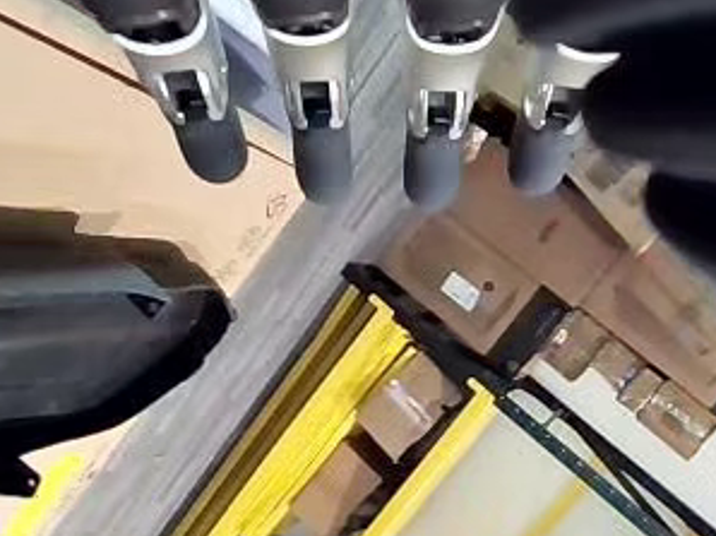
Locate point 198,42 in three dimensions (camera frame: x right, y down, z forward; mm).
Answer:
(-26, -37, 130)

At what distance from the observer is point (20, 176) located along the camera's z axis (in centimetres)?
36.6

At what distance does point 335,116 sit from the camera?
0.174 m

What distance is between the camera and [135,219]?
45.2cm

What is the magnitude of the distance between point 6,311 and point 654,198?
385mm

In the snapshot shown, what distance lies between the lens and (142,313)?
0.497 meters

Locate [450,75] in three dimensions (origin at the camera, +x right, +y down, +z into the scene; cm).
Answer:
(1.9, -3.9, 16.0)

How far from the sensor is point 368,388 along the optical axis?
2090 mm

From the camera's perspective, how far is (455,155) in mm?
188

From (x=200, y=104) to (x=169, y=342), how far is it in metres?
0.429

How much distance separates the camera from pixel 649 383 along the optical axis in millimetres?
1969

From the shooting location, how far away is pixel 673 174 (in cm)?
7.5

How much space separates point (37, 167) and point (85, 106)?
36 mm

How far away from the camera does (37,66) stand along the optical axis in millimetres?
337

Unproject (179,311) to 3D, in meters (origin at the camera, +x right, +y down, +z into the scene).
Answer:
(-0.124, 0.032, 0.526)

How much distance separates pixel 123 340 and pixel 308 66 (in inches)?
15.36
